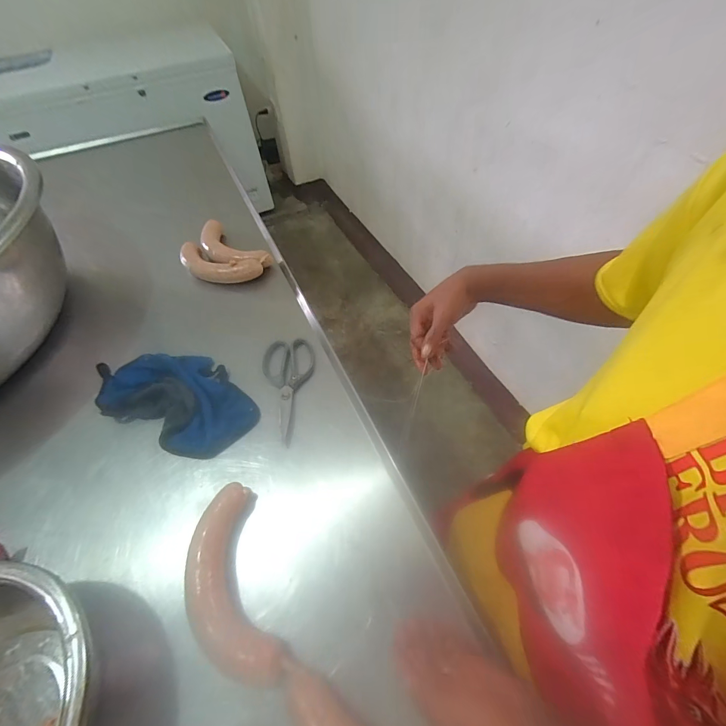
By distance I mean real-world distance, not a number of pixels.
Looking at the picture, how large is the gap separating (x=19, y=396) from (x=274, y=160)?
236.5 cm

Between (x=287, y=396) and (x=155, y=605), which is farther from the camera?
(x=287, y=396)

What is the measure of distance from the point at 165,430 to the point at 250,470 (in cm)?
15.3

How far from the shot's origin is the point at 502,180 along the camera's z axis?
1018mm

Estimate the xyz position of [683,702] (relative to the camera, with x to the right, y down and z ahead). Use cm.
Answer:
(18.0, 19.1, 19.3)

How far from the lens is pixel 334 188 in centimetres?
219.5

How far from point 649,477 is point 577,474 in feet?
0.195

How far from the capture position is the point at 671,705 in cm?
19.5

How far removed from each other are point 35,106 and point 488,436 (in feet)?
7.874

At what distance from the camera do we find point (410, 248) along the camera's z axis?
1529mm

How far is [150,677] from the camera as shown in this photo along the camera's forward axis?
45.9 cm

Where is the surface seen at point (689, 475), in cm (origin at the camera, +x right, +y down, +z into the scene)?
(17.0, 5.9, 17.9)

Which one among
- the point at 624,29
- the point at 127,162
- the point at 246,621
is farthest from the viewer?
the point at 127,162

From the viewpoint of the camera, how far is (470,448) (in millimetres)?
1331

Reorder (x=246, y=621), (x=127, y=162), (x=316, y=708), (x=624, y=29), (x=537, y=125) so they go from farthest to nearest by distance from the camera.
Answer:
(x=127, y=162) > (x=537, y=125) > (x=624, y=29) > (x=246, y=621) > (x=316, y=708)

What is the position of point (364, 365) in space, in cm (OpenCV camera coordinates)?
(0.5, 1.1, 157.4)

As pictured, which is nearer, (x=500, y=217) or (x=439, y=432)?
(x=500, y=217)

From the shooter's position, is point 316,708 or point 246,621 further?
point 246,621

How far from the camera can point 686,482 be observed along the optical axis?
0.181 m

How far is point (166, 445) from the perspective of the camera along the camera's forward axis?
531mm

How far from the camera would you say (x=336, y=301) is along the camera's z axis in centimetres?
187.7

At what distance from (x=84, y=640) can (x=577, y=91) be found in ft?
3.957

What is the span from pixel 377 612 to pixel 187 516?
0.290 meters
